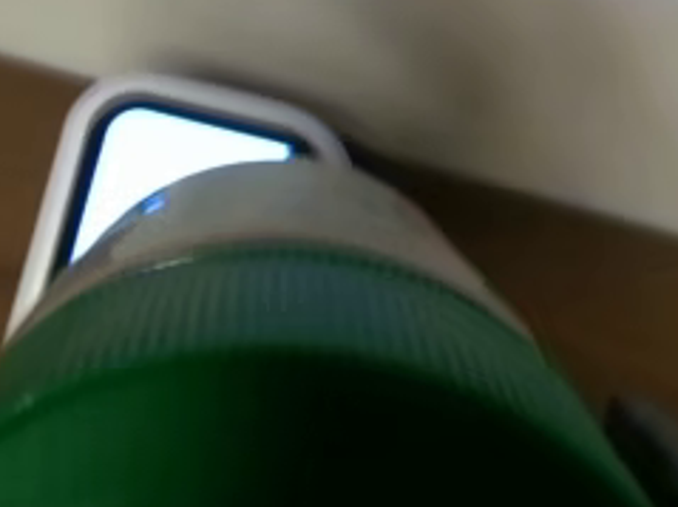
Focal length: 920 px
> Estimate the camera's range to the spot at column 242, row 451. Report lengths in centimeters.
6.3 centimeters
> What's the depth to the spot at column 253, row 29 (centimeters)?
32.2 centimeters
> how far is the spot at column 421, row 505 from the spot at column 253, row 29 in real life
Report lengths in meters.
0.277 meters
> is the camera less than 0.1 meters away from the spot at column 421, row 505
yes
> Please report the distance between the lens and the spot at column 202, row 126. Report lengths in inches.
10.7 inches
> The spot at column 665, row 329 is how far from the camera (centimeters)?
37.7 centimeters
